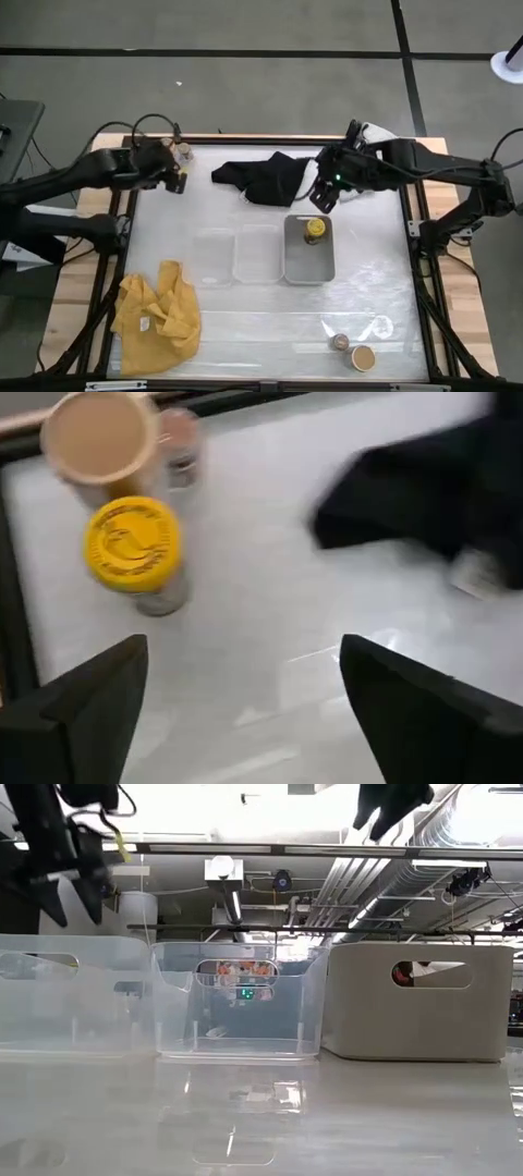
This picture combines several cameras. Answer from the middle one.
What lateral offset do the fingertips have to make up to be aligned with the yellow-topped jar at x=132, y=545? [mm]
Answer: My estimate is 51 mm left.
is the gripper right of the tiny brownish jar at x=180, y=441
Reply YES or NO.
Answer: YES
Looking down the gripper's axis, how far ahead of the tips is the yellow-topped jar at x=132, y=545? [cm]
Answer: Roughly 7.2 cm ahead of the tips.
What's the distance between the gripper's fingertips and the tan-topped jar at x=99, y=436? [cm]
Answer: 14.3 cm from the fingertips.
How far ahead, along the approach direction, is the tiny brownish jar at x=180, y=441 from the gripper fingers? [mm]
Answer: Approximately 178 mm.
